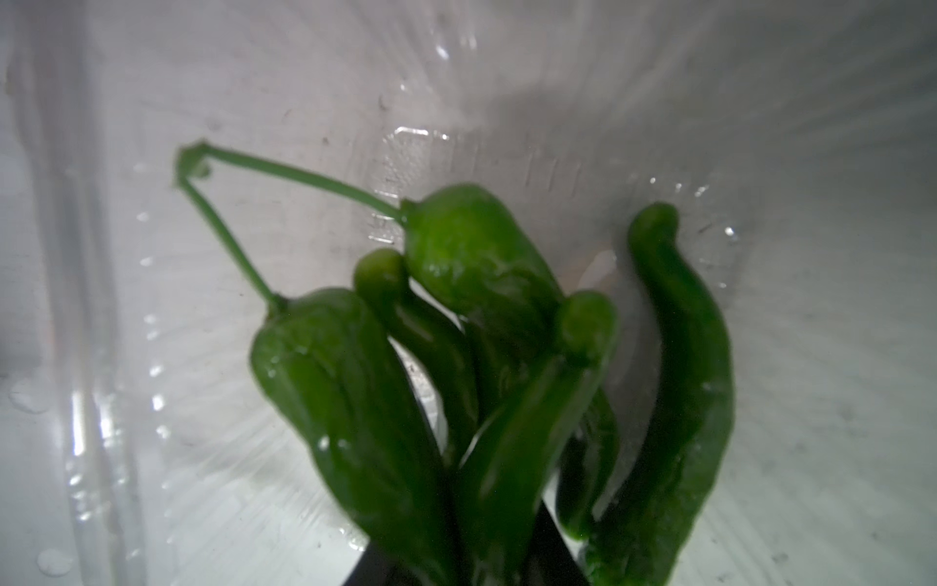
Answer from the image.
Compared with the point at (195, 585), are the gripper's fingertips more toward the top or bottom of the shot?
The gripper's fingertips are nearer the top of the shot than the point at (195, 585).

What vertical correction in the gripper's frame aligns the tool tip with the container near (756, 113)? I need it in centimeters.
Shift 8.8 centimeters up.

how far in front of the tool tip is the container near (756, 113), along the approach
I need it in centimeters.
It's 2.1 centimeters.

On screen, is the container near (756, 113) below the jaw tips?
No.

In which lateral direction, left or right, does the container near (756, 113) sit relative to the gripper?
Hmm, right.

